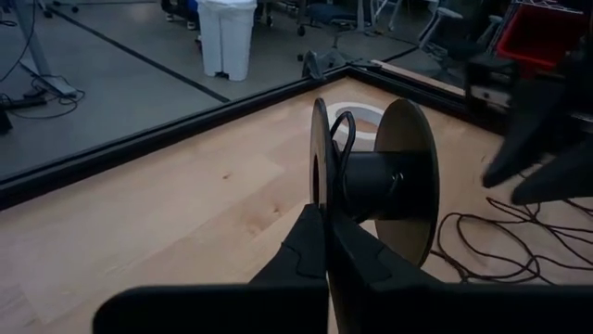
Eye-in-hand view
(1) I'd like the distance from the camera to the surface at (20, 104). Answer in a sentence.
Solution: It's roughly 184 centimeters from the lens.
(2) Distance of the surface at (156, 189) from the lens? Tell me briefly.
Solution: Maybe 30 centimeters.
(3) Tell me the distance from the camera to the surface at (180, 86). Tell me briefly.
Solution: Estimated at 234 centimeters.
(4) Estimate depth: the surface at (455, 32). Tell me briefly.
Solution: Around 268 centimeters.
(5) If I drew a straight line from the surface at (194, 34) to the surface at (20, 104), how long would it be? Answer in a sentence.
Solution: The distance is about 206 centimeters.
